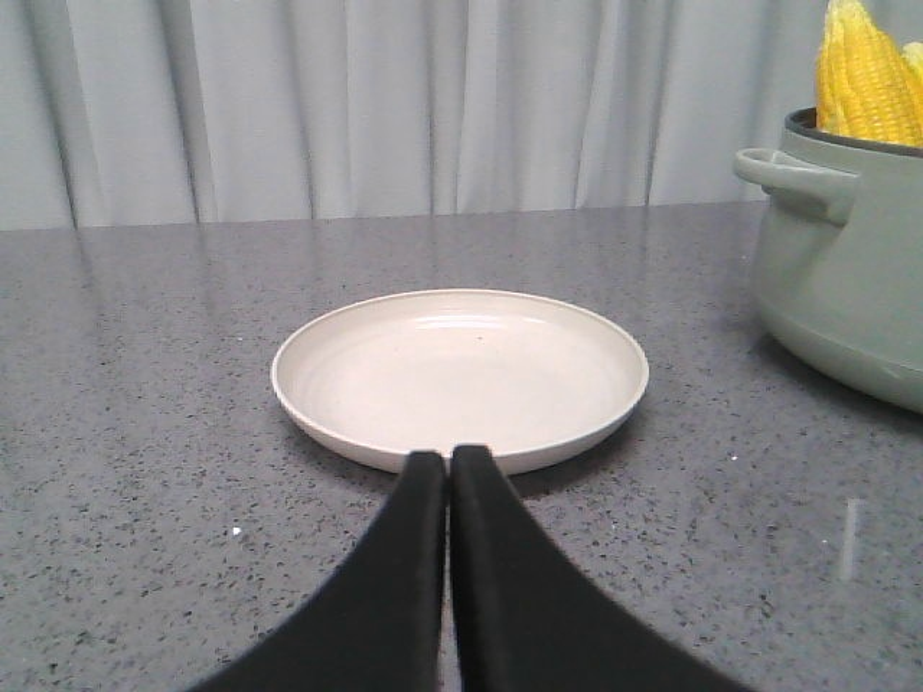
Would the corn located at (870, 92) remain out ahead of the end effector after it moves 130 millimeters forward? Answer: Yep.
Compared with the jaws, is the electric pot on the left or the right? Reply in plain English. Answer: The electric pot? right.
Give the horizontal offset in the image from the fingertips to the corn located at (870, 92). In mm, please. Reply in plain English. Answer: Should be 234 millimeters right.
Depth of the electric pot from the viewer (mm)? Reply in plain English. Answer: Around 360 millimeters.
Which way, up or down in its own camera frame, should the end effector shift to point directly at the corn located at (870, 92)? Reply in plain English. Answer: Move up in the image.
